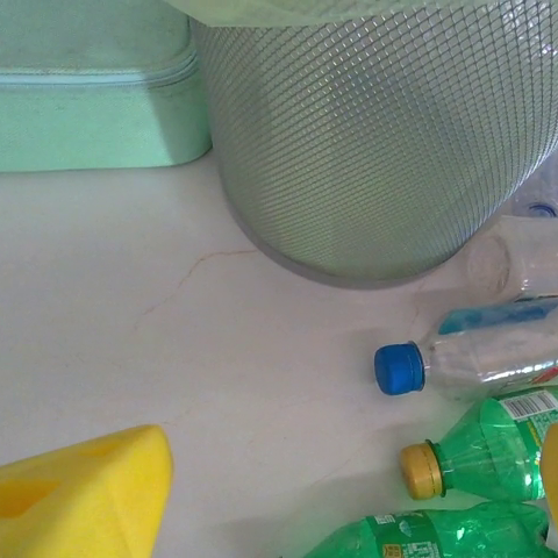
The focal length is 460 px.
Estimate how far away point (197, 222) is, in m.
0.33
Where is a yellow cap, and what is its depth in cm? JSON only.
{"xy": [421, 470], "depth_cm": 25.4}
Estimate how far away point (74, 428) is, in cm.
25.9
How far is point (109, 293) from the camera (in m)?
0.30
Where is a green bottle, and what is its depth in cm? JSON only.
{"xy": [493, 529], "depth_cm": 22.5}
